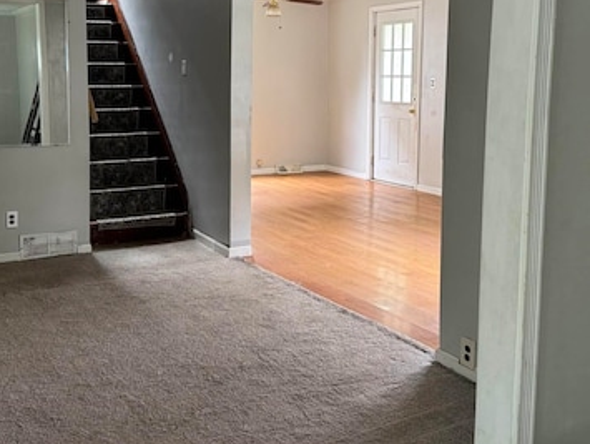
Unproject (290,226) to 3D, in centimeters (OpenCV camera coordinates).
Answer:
(-4, 4, 598)

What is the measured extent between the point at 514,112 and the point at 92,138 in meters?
4.12

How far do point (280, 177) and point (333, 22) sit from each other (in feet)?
6.76

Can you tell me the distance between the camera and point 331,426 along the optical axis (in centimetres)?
260

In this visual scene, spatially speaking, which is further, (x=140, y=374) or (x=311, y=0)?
(x=311, y=0)

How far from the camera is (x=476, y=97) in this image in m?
2.90

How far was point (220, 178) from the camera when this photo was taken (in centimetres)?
489

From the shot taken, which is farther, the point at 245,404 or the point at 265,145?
the point at 265,145

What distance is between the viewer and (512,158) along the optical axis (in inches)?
80.8

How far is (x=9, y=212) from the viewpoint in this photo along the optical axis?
15.1ft

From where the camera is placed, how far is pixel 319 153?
9.36 meters

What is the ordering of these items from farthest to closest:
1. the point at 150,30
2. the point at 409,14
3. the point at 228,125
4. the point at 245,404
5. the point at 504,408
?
the point at 409,14 > the point at 150,30 > the point at 228,125 > the point at 245,404 > the point at 504,408

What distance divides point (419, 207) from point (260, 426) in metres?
4.65

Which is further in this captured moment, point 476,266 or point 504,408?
point 476,266

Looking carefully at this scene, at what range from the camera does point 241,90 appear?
469 cm

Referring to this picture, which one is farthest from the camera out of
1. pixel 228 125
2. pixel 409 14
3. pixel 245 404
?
pixel 409 14

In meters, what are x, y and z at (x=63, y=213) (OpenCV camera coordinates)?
(-1.53, -0.06, 4.79)

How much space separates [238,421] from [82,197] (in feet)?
8.74

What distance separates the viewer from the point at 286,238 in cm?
555

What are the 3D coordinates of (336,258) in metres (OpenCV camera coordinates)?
(0.28, 0.24, 5.01)

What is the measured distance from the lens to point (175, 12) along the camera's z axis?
17.3 feet

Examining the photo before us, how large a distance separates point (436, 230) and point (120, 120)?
268 centimetres

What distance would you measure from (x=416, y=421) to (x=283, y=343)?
0.86 meters
